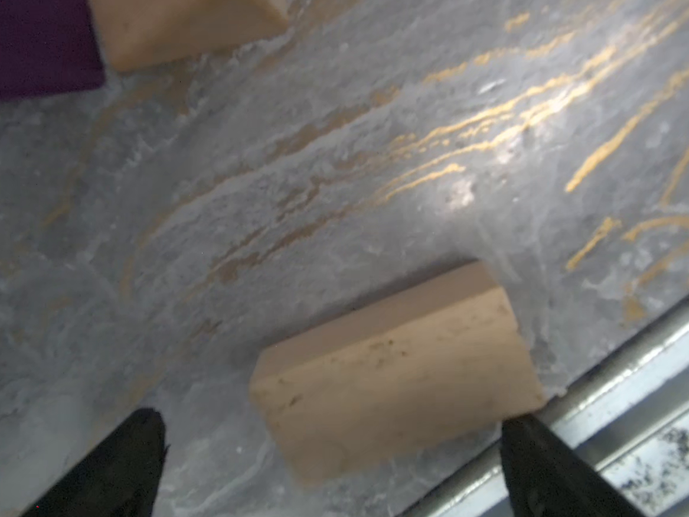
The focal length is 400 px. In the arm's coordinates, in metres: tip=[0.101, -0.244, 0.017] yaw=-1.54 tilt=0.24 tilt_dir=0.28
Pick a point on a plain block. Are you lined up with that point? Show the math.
Plain block: at (395, 370)
Spot straight below the gripper: (333, 432)
Offset right in the image ≈ 0.015 m
Offset up in the image ≈ 0.019 m
Image right, in the arm's axes = (cos(yaw), sin(yaw)) = (cos(-1.54), sin(-1.54)) = (0.031, -1.000)
Image up, in the arm's axes = (-sin(yaw), cos(yaw)) = (1.000, 0.031)
Move = offset right · image right + offset up · image up = 0.015 · (0.031, -1.000) + 0.019 · (1.000, 0.031) = (0.019, -0.014) m
New position = tip + move = (0.101, -0.244) + (0.019, -0.014) = (0.120, -0.258) m
Length of the move = √(0.019² + (-0.014)²) = 0.024 m
Lined up (within 0.02 m)? 0.024 ≥ 0.02, so no
